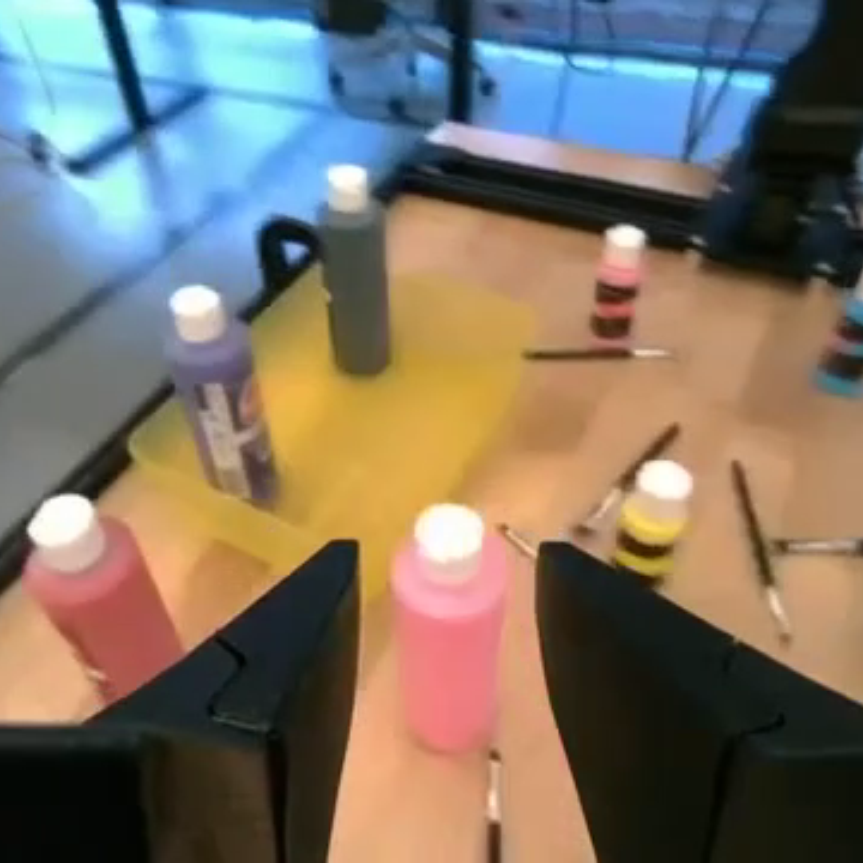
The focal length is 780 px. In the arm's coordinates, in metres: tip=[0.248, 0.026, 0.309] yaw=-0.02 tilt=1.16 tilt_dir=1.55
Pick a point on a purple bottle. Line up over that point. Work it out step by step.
Purple bottle: at (209, 355)
Spot straight below the gripper: below the picture
Offset right in the picture ≈ -0.106 m
Offset up in the picture ≈ 0.285 m
Picture right, in the arm's axes = (cos(yaw), sin(yaw)) = (cos(-0.02), sin(-0.02)) = (1.000, -0.020)
Picture up, in the arm's axes = (-sin(yaw), cos(yaw)) = (0.020, 1.000)
Move = offset right * picture right + offset up * picture up = -0.106 * (1.000, -0.020) + 0.285 * (0.020, 1.000) = (-0.100, 0.287) m
New position = tip + move = (0.248, 0.026) + (-0.100, 0.287) = (0.148, 0.313) m
Distance to move = sqrt((-0.100)^2 + 0.287^2) = 0.304 m
Lined up already (within 0.02 m)? 0.304 >= 0.02, so no
